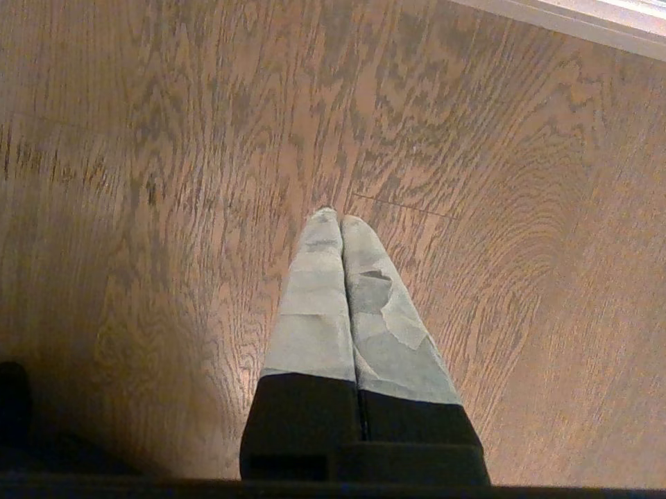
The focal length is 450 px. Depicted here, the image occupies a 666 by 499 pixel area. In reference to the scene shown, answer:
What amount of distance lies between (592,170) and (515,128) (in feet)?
0.336

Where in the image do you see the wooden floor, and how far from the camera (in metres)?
[126, 208], 0.475 metres

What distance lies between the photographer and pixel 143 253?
0.488m

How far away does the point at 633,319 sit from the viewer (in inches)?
22.52

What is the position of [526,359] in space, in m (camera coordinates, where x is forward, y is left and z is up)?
(0.571, -0.237, -0.136)

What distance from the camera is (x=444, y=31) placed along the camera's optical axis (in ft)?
1.518

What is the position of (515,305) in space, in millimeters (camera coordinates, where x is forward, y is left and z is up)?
(550, -215, -67)

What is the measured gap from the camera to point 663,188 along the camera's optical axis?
532mm

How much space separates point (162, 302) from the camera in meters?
0.504

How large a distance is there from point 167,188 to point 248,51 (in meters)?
0.166

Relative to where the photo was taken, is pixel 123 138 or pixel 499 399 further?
pixel 499 399

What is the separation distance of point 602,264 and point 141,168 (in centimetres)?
53.6

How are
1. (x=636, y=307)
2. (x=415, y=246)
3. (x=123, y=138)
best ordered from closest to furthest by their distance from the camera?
(x=123, y=138)
(x=415, y=246)
(x=636, y=307)

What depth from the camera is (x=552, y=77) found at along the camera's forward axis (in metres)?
0.485

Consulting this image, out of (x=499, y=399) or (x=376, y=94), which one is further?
(x=499, y=399)

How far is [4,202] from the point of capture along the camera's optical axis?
18.17 inches

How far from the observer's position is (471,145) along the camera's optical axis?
1.624 feet

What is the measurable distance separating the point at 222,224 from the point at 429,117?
25.0cm
